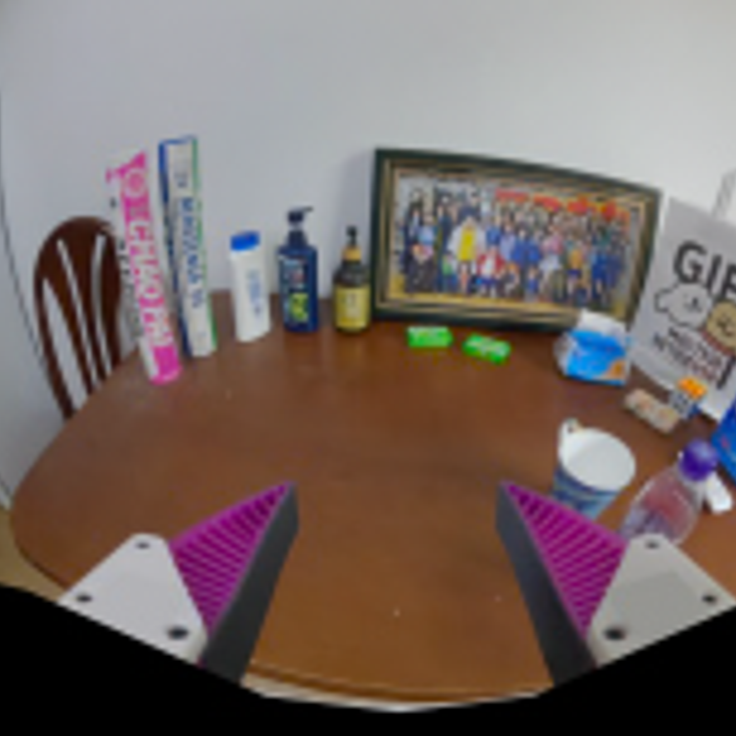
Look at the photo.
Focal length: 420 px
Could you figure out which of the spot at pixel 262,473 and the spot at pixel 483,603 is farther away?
spot at pixel 262,473
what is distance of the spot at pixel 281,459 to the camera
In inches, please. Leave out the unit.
22
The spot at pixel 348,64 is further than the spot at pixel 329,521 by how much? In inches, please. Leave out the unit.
8
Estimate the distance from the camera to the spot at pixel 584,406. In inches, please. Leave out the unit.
25
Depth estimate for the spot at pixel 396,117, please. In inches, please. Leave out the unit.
28
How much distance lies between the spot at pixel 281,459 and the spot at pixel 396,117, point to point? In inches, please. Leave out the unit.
26
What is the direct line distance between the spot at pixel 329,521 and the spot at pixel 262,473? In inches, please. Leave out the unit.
5
